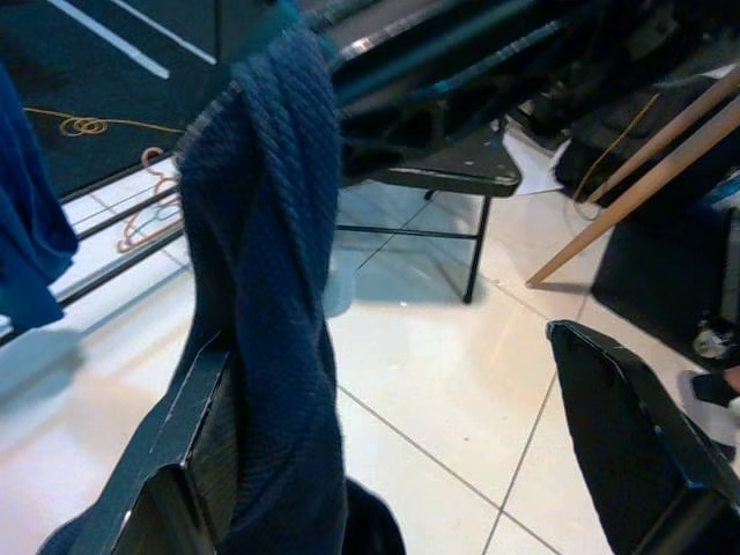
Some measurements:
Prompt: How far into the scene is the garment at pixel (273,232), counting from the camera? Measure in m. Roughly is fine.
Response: The garment at pixel (273,232) sits about 0.07m away.

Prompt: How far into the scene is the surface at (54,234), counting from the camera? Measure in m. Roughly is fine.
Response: The surface at (54,234) sits about 0.68m away.

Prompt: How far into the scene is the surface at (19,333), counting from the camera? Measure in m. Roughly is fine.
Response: The surface at (19,333) sits about 0.76m away.

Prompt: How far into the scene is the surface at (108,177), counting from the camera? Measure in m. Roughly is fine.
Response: The surface at (108,177) sits about 1.17m away.

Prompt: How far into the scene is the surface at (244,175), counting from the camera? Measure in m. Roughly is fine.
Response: The surface at (244,175) sits about 0.07m away.

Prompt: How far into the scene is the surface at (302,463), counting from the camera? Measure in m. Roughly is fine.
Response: The surface at (302,463) sits about 0.09m away.

